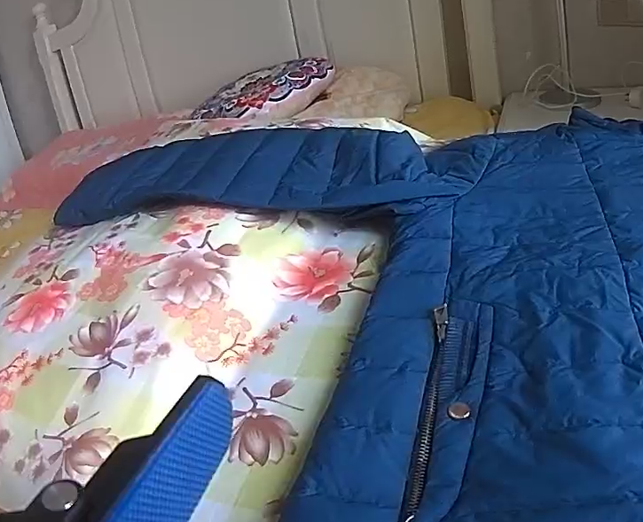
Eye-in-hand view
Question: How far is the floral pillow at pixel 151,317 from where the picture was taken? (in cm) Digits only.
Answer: 42.6

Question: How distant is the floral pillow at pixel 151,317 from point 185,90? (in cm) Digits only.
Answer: 129.4

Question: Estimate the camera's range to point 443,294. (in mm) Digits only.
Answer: 393

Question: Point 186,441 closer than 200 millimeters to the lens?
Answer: yes

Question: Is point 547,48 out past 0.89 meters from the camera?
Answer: yes

